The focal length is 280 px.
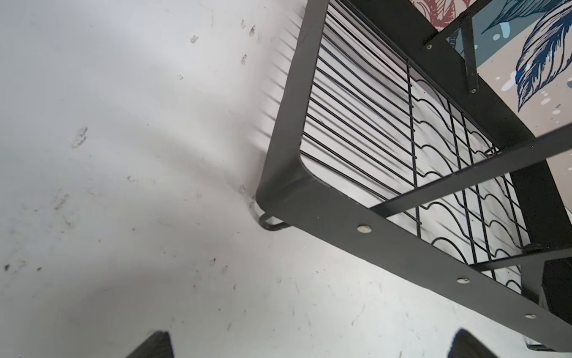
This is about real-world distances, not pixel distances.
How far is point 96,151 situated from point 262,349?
13.6 cm

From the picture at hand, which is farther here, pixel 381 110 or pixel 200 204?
pixel 381 110

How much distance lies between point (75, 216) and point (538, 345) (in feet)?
1.55

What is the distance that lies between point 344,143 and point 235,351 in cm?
18.2

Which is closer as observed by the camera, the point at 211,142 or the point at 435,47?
the point at 211,142

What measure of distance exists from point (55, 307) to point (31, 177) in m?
0.06

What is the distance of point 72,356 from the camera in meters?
0.13

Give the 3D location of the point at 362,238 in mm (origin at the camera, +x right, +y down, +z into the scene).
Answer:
(50, 36, 180)

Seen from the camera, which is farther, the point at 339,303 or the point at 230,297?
the point at 339,303

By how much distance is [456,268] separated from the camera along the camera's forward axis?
18.9cm

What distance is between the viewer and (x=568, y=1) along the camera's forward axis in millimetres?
391

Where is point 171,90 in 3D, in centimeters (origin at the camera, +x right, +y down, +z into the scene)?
(-7.5, -5.5, 19.6)

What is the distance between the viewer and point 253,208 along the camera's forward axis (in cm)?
19.5

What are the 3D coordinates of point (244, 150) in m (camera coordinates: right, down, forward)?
(-0.029, -0.019, 0.208)

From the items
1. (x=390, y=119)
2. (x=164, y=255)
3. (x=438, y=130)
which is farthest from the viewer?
(x=438, y=130)

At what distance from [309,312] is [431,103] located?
0.30 m

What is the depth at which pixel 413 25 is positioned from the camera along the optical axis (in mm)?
335

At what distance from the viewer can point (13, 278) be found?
0.13m

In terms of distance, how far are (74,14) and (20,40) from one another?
0.03 meters

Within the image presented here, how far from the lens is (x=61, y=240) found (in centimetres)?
13.8

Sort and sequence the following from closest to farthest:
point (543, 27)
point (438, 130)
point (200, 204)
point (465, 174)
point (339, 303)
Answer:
point (465, 174) < point (200, 204) < point (339, 303) < point (438, 130) < point (543, 27)

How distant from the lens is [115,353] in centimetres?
13.2

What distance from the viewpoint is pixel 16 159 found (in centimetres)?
14.1
